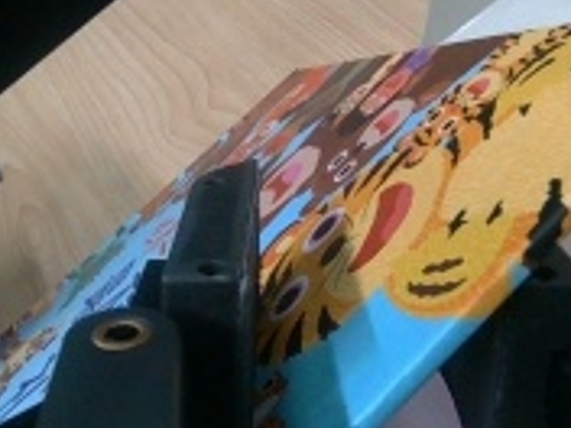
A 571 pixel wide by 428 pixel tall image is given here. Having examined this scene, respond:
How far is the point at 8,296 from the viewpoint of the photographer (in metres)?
0.362

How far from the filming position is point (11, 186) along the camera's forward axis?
42.8cm

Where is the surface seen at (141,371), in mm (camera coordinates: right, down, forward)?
(-13, 14, 65)

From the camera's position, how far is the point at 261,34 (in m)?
0.399

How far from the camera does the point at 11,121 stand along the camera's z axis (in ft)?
1.595

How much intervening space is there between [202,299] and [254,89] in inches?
11.90

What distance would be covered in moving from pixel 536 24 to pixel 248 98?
0.144 metres

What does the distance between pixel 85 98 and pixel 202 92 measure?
105 mm

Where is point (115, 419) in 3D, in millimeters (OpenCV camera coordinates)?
(-14, 17, 59)

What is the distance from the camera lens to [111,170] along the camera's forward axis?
38.7 centimetres

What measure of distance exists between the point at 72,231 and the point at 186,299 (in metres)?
0.310

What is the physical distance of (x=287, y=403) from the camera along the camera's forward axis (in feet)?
0.278

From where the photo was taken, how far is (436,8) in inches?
12.08

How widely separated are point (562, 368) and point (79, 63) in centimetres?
46.7

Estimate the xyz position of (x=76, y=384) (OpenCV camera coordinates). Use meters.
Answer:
(-0.019, 0.015, 0.063)

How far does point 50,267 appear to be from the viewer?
0.359m

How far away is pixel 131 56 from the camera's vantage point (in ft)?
1.504
